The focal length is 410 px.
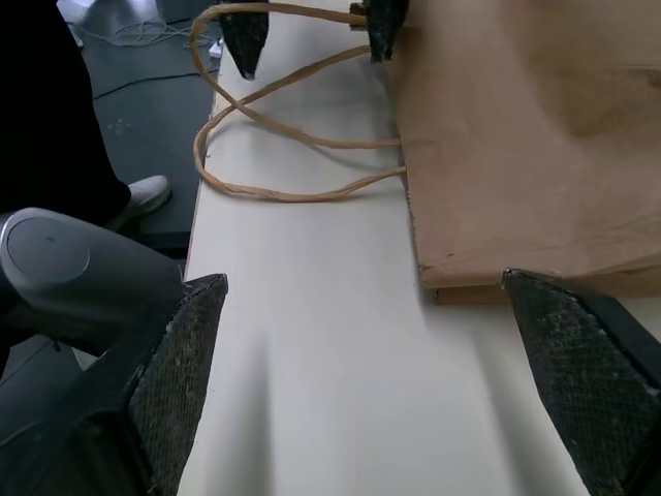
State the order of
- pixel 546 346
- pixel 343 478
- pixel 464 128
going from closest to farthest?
pixel 546 346
pixel 343 478
pixel 464 128

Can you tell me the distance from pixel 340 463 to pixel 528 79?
0.566 feet

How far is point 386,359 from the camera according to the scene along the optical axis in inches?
5.87

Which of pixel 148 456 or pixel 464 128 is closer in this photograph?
pixel 148 456

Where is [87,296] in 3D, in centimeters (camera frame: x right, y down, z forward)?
(-19.7, 4.2, 33.6)

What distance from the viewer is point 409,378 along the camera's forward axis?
5.70 inches

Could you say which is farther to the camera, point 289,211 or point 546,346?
point 289,211

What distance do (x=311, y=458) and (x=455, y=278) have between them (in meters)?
0.080

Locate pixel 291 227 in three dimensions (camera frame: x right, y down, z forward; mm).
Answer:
(-15, -8, 185)

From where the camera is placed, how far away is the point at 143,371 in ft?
0.204

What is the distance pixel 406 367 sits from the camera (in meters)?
0.147

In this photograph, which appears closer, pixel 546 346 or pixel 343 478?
pixel 546 346

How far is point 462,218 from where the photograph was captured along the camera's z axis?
0.165 meters

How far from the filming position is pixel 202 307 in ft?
0.286

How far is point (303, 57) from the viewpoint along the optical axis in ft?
0.865

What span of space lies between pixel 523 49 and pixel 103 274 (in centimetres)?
34.2

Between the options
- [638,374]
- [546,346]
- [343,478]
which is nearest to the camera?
[638,374]

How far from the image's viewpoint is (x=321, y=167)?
207 millimetres

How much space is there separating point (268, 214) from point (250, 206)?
0.010 m

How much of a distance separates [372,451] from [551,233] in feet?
0.322

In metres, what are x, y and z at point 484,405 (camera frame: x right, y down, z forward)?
(0.055, 0.055, 0.139)

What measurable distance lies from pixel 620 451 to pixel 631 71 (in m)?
0.147

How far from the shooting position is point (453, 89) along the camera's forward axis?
195 millimetres
